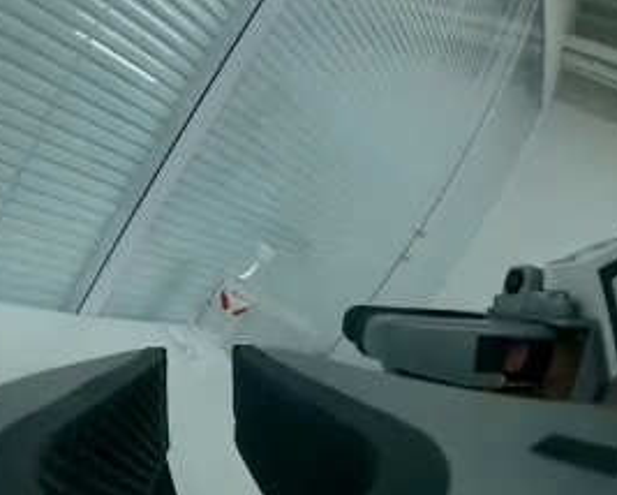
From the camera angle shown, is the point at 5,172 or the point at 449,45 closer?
the point at 5,172

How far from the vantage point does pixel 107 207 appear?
425mm

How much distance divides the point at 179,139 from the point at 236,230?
25.3 centimetres

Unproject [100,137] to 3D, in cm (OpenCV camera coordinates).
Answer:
(-25.3, -13.4, 36.3)

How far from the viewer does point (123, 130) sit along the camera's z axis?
15.02 inches

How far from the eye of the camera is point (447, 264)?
1.922 metres

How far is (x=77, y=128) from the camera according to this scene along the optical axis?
334 mm

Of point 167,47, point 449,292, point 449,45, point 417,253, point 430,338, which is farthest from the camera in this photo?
point 449,292

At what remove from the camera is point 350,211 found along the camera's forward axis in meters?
0.898

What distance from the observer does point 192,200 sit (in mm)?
528

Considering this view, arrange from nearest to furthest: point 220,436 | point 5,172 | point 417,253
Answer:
point 5,172 → point 220,436 → point 417,253

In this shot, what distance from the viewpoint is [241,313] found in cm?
56.4

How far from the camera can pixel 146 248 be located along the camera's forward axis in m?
0.513

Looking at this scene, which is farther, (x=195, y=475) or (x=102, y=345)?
(x=102, y=345)

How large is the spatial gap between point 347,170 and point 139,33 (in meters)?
0.552

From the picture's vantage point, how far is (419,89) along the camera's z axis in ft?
2.779

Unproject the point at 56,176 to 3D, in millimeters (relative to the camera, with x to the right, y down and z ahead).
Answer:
(-306, -80, 347)

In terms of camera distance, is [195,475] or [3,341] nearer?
[3,341]

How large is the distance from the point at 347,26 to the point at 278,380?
642 millimetres

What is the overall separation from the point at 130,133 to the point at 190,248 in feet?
0.812

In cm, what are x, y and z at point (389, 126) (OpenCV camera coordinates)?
(20.2, -28.0, 82.8)

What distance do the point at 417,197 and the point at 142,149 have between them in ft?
3.098

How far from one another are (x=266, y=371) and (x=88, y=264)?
46.7cm
